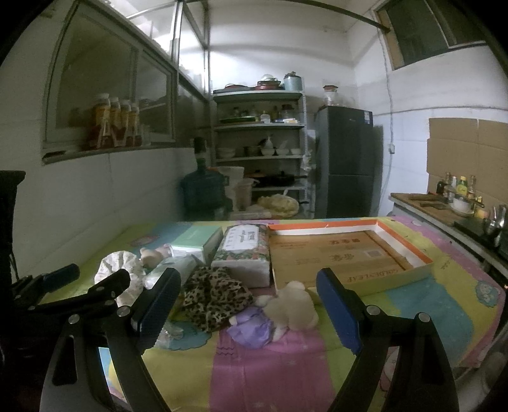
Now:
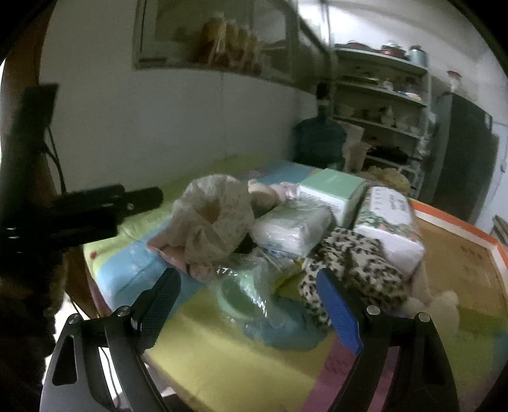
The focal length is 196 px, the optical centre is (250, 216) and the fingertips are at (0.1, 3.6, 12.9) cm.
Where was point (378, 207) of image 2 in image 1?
[229, 244]
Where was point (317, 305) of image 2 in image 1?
[197, 318]
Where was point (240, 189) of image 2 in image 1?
[133, 258]
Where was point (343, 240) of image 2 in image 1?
[203, 273]
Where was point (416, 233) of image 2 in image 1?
[259, 253]
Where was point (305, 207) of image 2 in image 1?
[175, 260]
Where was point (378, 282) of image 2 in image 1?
[226, 292]
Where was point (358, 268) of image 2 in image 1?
[212, 288]
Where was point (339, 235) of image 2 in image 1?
[200, 272]
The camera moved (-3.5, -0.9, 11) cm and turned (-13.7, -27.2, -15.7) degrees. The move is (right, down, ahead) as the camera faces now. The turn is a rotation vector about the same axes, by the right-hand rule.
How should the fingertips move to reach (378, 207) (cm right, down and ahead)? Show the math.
Same point in image 1: (229, 244)
Lens distortion: too large to triangulate
Estimated depth ≈ 19.4 cm
Right of the camera ≈ 15.1 cm
Down from the camera ≈ -1.1 cm
From the fingertips = (right, down, depth) − fingertips = (15.1, -1.1, 19.4) − (0.1, 3.6, 12.9) = (15.0, -4.7, 6.5) cm
If I closed now, would that point be between the fingertips? no
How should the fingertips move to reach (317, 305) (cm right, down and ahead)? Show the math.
Same point in image 1: (197, 318)
Lens distortion: significant, but it mostly cancels in the depth
Without the rotation = (197, 318) rotated by (13.7, 27.2, 15.7) degrees = (275, 258)
Disparity in y = 258 − 305 = -47 px
Pixels from centre = 258 − 216 = 42 px
Depth = (focal length × move down − pixels from centre × move ahead) ÷ disparity = (196 × (-0.9) − 42 × 11) ÷ (-47) = (-176.4 − 462) ÷ (-47) = -638.4 ÷ (-47) = 13.6 cm
Right of the camera ≈ 5.3 cm
Down from the camera ≈ 7.1 cm
From the fingertips = (right, down, depth) − fingertips = (5.3, 7.1, 13.6) − (0.1, 3.6, 12.9) = (5.2, 3.5, 0.7) cm
If I closed now, would that point be between the fingertips? no
